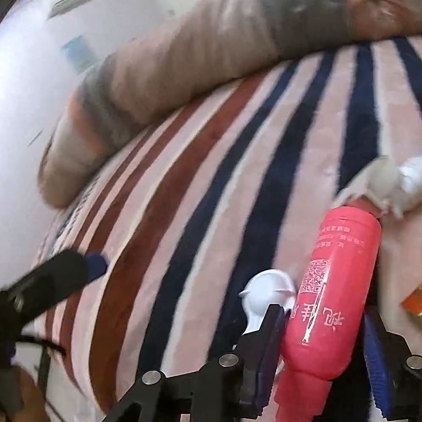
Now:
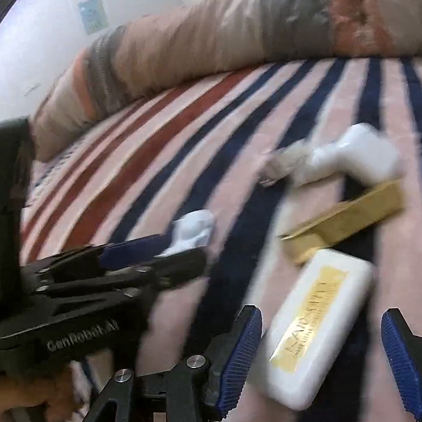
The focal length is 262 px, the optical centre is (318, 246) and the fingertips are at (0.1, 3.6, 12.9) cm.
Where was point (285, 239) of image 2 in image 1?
[416, 313]
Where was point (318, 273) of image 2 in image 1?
out of view
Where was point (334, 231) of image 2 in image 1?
out of view
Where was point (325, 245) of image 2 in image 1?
out of view
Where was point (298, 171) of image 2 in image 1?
[394, 203]
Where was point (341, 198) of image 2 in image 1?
out of view
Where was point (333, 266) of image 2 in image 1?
out of view
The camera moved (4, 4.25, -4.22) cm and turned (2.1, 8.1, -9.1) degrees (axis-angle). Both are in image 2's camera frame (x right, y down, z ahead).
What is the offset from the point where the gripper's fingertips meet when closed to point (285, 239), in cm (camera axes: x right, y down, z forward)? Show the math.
Same point in image 1: (416, 313)
Lens distortion: large, but it has little effect on this depth
Corrected for the turn = (416, 313) rotated by (-2.1, -8.1, 9.1) degrees = (365, 332)
Shift in y = 332 - 239 = 93 px
Pixels from centre = 332 - 246 = 86 px
Depth = (focal length * move down - pixels from centre * move ahead) / shift = (262 * 4.25 - 86 * (-4.22)) / 93 = (1113.5 - (-362.92)) / 93 = 1476.42 / 93 = 15.9 cm
Right of the camera = (x - centre x) * depth / focal length = (285 - 318) * 15.9 / 262 = -2.0 cm
Down from the camera = (y - centre y) * depth / focal length = (239 - 246) * 15.9 / 262 = -0.4 cm
From the fingertips = (right, down, depth) - fingertips = (-2.0, -0.4, 15.9) - (0.1, 3.6, 12.9) = (-2.1, -4.0, 3.0) cm
Between the fingers? no
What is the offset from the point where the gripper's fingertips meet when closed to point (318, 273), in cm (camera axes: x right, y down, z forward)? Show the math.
Same point in image 1: out of view, so can't triangulate
Depth by eye: about 13.4 cm
Right of the camera = (x - centre x) * depth / focal length = (318 - 318) * 13.4 / 262 = 0.0 cm
Down from the camera = (y - centre y) * depth / focal length = (273 - 246) * 13.4 / 262 = 1.4 cm
From the fingertips = (right, down, depth) - fingertips = (0.0, 1.4, 13.4) - (0.1, 3.6, 12.9) = (-0.1, -2.2, 0.5) cm
Between the fingers? no
